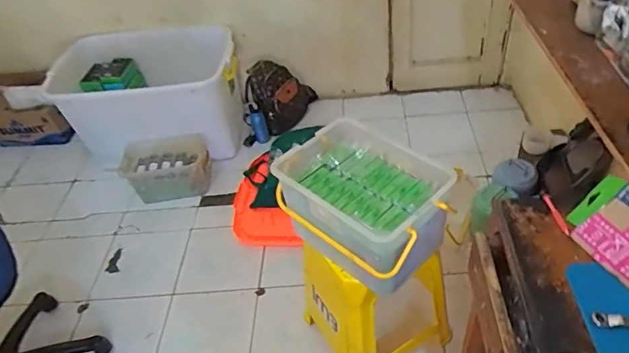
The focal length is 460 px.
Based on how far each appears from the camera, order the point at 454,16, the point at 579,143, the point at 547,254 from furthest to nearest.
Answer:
the point at 454,16, the point at 579,143, the point at 547,254

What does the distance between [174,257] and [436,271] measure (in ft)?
2.94

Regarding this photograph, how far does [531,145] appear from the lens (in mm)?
1578

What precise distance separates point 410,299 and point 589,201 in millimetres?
847

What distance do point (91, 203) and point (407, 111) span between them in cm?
130.1

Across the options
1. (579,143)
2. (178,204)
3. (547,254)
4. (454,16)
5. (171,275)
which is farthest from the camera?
(454,16)

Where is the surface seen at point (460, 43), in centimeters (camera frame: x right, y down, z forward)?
(66.8, -60.8, 208.9)

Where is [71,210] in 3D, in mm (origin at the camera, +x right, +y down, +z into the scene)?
(-821, 121, 1698)

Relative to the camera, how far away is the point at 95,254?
5.322 ft

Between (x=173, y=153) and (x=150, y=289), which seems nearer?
(x=150, y=289)

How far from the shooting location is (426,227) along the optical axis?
3.139 ft

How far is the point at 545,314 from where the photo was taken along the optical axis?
1.858 feet

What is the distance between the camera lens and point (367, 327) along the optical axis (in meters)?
1.09

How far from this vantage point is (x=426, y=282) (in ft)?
3.80

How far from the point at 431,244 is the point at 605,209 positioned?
41.2 centimetres

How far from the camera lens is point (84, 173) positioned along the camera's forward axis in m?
1.81

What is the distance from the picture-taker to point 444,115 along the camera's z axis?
6.574ft

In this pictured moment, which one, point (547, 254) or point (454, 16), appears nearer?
point (547, 254)

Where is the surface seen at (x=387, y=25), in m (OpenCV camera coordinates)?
(0.346, -0.701, 2.178)

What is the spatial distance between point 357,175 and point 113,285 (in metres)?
0.96

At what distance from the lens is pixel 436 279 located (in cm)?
116.1

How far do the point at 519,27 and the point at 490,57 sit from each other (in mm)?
176

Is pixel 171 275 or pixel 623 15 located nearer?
pixel 623 15
